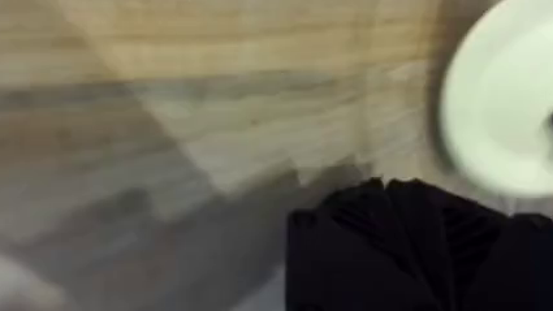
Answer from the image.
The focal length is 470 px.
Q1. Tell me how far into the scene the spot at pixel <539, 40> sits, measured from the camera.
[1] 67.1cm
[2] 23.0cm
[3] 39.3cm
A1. 2

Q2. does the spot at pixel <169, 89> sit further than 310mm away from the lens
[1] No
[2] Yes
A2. 1

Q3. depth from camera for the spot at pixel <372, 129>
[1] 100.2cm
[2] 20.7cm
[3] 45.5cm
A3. 2

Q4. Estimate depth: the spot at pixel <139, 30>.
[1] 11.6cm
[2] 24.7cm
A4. 1

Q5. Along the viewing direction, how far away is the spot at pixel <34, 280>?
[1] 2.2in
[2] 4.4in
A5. 2

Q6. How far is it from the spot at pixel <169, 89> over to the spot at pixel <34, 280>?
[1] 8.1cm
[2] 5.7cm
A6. 2

